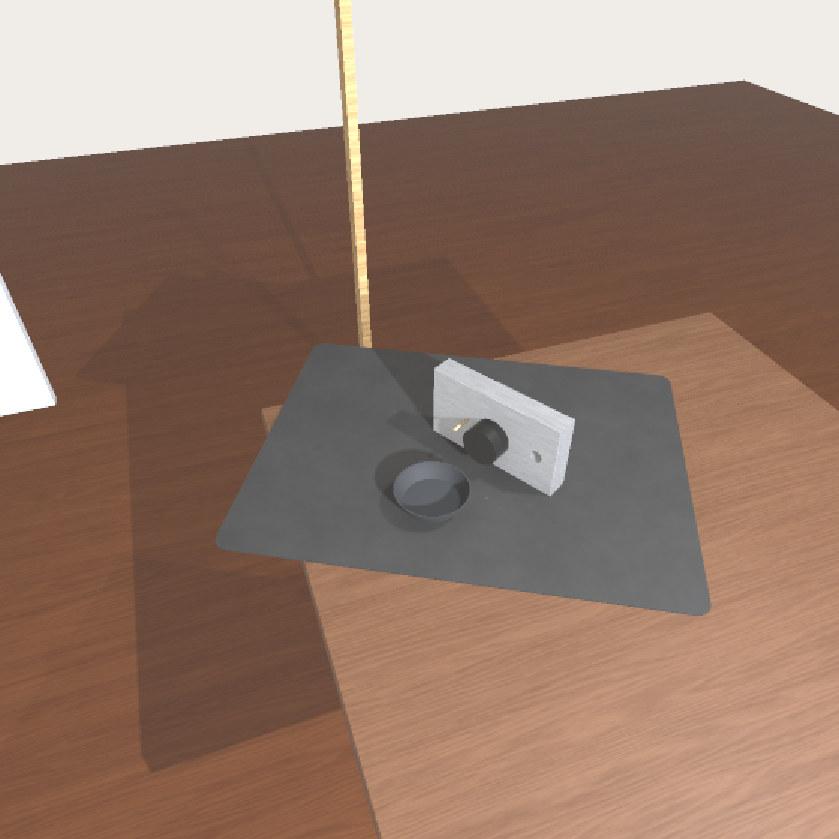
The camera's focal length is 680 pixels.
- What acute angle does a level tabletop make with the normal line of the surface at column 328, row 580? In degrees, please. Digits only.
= 90
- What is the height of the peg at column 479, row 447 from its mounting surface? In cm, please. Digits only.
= 2.8
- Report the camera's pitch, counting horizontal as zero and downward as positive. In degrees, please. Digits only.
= 40
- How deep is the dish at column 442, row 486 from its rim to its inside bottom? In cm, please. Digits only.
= 2.1
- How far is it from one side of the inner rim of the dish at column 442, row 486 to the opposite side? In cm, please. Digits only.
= 9.4
